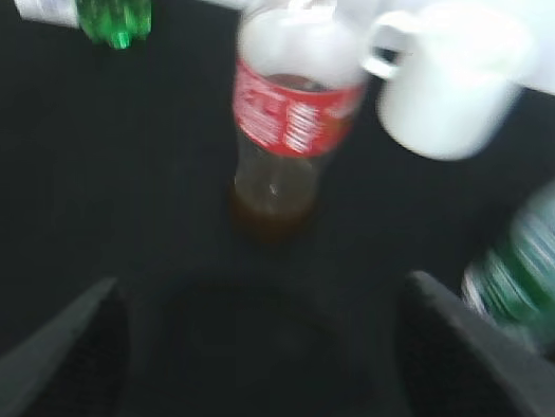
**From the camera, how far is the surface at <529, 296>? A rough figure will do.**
268mm.

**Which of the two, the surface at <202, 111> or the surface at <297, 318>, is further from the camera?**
The surface at <202, 111>.

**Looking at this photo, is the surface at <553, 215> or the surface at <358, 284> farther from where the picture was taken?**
The surface at <358, 284>.

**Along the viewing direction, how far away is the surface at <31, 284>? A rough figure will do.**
313mm.

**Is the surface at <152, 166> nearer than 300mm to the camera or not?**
No.

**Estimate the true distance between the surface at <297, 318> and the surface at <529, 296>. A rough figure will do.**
126mm.

